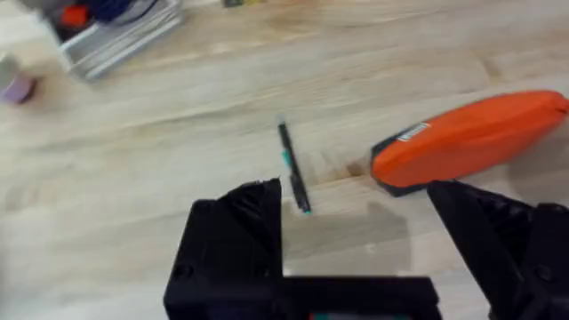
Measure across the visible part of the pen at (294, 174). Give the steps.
Real size ≈ 13.3 cm
Opposite edges: (280, 122), (306, 214)
Size in the image = sqrt((306 - 280)^2 + (214 - 122)^2) = 96 px
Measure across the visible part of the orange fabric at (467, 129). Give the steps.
Real size ≈ 8.0 cm
Opposite edges: (460, 107), (482, 169)
Size in the image = sqrt((482 - 460)^2 + (169 - 107)^2) = 66 px
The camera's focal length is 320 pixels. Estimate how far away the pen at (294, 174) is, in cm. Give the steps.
Distance from the camera = focal length * real size / size in the image = 320 * 13.3 / 96 = 44.3 cm
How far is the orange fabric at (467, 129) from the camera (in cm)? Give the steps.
Distance from the camera = focal length * real size / size in the image = 320 * 8.0 / 66 = 38.8 cm
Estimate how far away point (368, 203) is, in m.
0.435
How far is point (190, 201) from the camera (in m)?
0.450
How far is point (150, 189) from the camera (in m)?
0.457
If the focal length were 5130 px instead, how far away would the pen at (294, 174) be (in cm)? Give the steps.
Distance from the camera = focal length * real size / size in the image = 5130 * 13.3 / 96 = 710.7 cm
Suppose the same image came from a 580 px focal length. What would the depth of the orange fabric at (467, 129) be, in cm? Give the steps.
Distance from the camera = focal length * real size / size in the image = 580 * 8.0 / 66 = 70.3 cm
